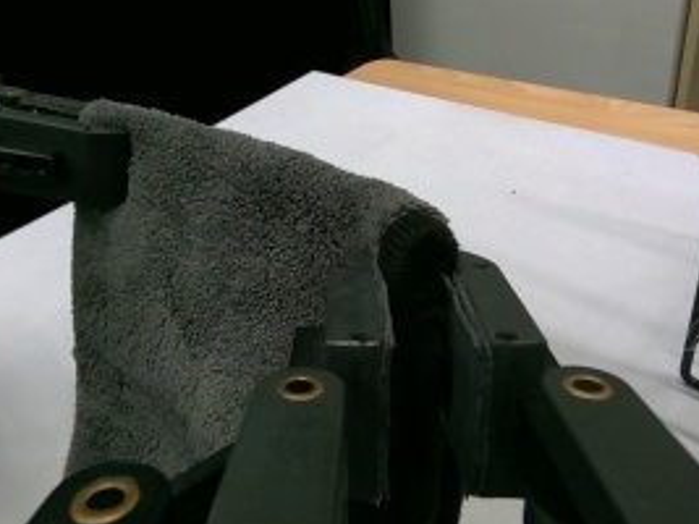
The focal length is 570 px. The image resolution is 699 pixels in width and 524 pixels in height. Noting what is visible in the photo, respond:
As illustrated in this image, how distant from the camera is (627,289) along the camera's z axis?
0.30 meters

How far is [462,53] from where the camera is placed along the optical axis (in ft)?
5.76

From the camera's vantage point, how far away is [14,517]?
268mm

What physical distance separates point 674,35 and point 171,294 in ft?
4.98

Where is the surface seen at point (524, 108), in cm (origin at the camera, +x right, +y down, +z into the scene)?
(16.0, -14.0, 51.5)

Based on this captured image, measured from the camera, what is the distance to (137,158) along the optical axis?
0.17 meters

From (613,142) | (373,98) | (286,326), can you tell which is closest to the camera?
(286,326)

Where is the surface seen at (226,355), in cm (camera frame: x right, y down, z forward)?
(-2.9, 2.2, 13.3)

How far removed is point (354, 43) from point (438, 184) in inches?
52.02

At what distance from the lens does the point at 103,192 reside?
0.17 m

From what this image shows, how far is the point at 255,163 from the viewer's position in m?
0.14

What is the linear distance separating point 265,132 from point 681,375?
16.11 inches

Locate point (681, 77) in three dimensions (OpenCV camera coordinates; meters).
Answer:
(0.805, -0.447, 1.354)

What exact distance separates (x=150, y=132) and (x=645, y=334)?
9.54 inches

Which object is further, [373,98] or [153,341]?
[373,98]

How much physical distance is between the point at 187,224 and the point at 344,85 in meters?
0.48

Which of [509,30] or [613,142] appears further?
[509,30]

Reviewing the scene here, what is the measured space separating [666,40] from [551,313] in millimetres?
1343

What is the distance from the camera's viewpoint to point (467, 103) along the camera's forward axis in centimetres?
54.6

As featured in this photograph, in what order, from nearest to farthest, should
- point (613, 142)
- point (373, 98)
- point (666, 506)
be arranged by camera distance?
point (666, 506) → point (613, 142) → point (373, 98)

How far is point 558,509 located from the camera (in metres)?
0.07

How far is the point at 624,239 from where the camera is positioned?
330mm

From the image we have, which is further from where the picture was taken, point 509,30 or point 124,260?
point 509,30
